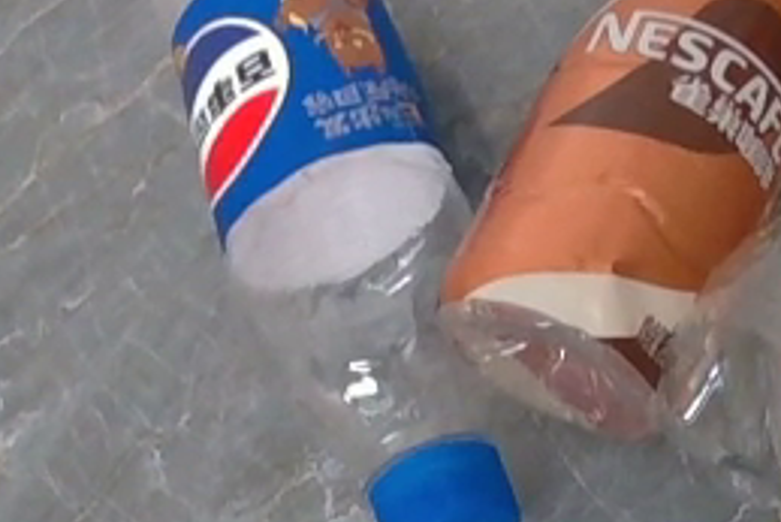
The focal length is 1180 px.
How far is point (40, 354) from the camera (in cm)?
38.1
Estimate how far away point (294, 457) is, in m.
0.319
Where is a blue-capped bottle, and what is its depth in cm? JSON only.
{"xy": [339, 203], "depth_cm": 27.6}
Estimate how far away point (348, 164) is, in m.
0.282
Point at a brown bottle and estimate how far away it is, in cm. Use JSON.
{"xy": [646, 164], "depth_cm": 23.4}
